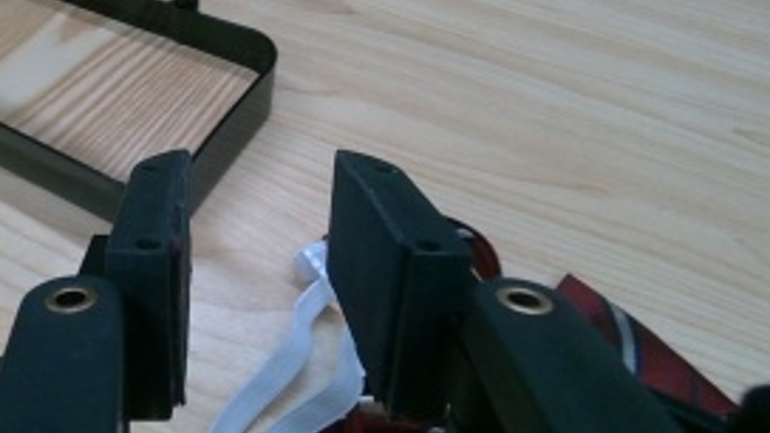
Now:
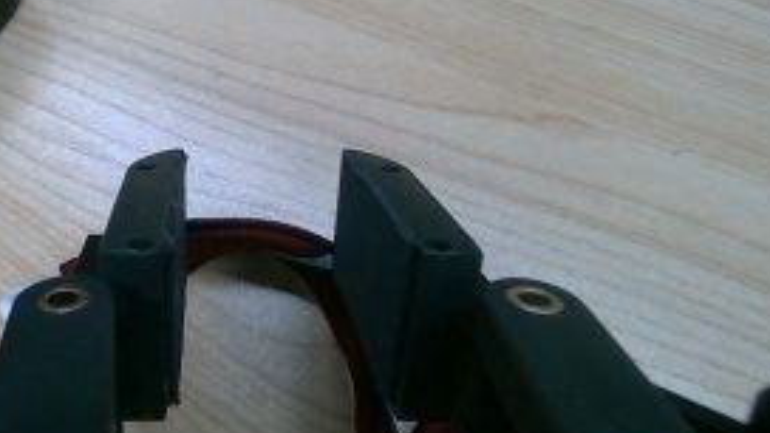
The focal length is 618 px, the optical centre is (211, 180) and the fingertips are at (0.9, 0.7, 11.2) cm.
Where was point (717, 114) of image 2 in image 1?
[683, 190]
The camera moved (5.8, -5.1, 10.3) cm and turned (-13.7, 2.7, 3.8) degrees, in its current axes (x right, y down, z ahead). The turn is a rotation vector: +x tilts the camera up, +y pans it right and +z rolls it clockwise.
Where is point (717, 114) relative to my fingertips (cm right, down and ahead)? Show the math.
In image 1: (683, 190)
Lens distortion: small
Without the rotation = (683, 190) rotated by (13.7, -2.7, -3.8) degrees = (647, 11)
Shift in y = 11 - 114 = -103 px
Pixels from centre = 11 - 180 = -169 px
Depth = (focal length * move down - pixels from centre * move ahead) / shift = (618 * (-5.1) - (-169) * 10.3) / (-103) = (-3151.8 - (-1740.7)) / (-103) = -1411.1 / (-103) = 13.7 cm
Right of the camera ~ 11.4 cm
Down from the camera ~ -1.5 cm
From the fingertips = (right, down, depth) - fingertips = (11.4, -1.5, 13.7) - (0.9, 0.7, 11.2) = (10.5, -2.2, 2.5) cm
Between the fingers? no
